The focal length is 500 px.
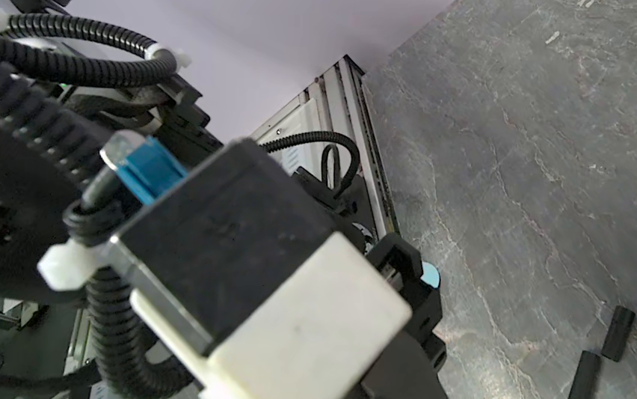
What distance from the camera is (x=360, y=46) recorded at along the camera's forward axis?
720 mm

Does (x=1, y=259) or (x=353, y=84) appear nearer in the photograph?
(x=1, y=259)

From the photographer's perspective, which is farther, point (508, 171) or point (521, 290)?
point (508, 171)

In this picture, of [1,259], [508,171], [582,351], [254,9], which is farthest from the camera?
[254,9]

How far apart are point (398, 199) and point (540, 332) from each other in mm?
215

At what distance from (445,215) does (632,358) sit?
212 millimetres

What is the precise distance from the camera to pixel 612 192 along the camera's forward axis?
0.36 metres

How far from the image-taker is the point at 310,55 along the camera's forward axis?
730mm

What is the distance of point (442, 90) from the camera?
561 millimetres

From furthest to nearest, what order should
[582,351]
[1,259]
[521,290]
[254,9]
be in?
[254,9], [521,290], [582,351], [1,259]

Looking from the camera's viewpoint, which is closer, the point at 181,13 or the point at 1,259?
the point at 1,259

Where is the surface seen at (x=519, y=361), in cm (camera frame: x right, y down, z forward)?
(15.5, 11.7, 36.3)

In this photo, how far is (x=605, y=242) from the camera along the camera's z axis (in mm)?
351

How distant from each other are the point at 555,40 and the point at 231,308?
0.48 meters

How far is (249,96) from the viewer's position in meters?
0.78

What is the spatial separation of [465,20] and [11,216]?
1.772 feet

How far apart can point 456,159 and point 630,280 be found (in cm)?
21.4

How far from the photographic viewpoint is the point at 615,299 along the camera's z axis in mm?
328

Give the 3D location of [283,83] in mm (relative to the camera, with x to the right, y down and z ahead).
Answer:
(-41, -158, 761)

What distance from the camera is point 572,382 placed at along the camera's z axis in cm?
32.8

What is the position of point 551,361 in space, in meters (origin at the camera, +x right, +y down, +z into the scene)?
(0.173, 0.113, 0.346)

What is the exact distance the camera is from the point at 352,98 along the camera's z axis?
67.4 cm

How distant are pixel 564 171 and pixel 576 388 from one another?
0.17m
